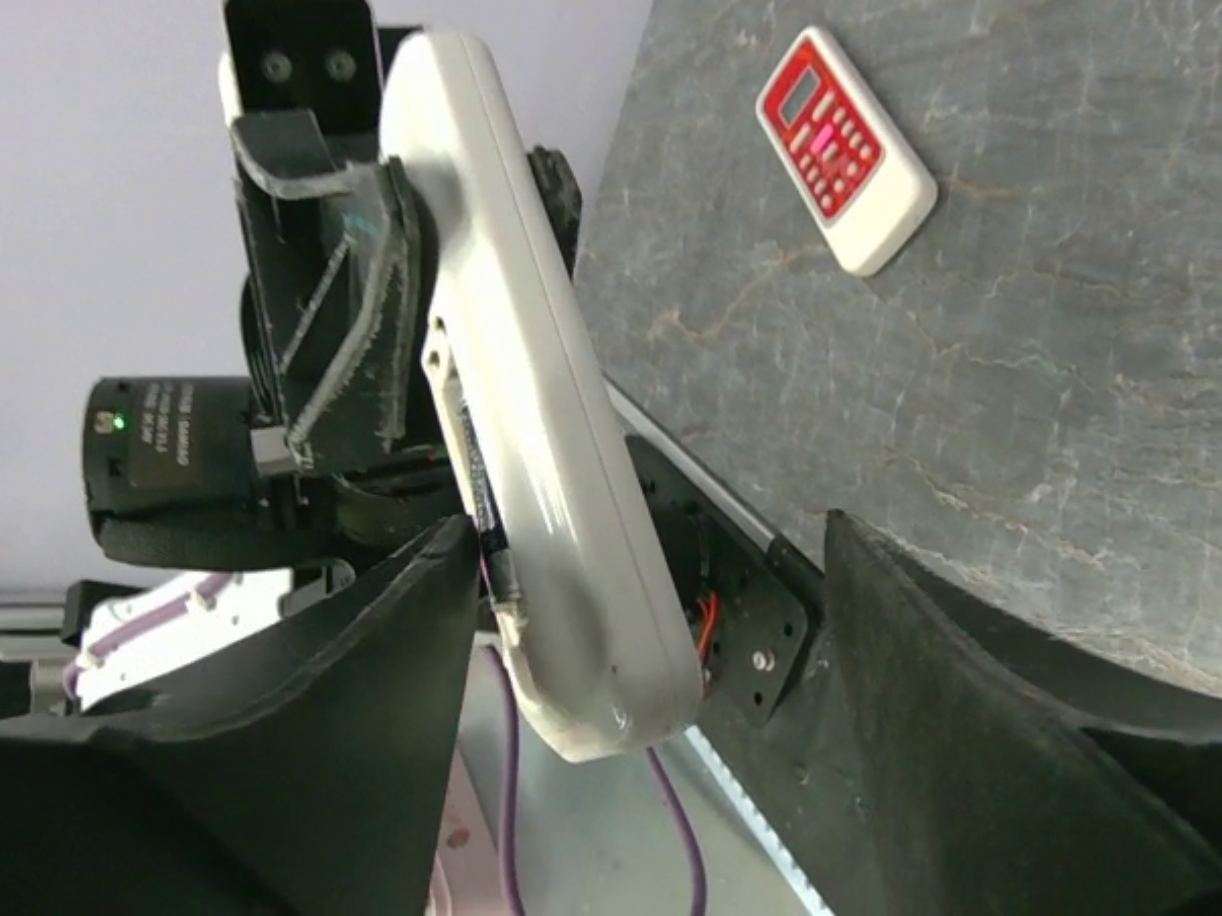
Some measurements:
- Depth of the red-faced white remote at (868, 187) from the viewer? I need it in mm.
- 386 mm, roughly.
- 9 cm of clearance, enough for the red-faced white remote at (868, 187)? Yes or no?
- yes
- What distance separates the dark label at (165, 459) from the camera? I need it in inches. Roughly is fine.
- Estimated at 11 in.
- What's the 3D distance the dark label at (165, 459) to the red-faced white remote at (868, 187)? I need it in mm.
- Just about 297 mm.
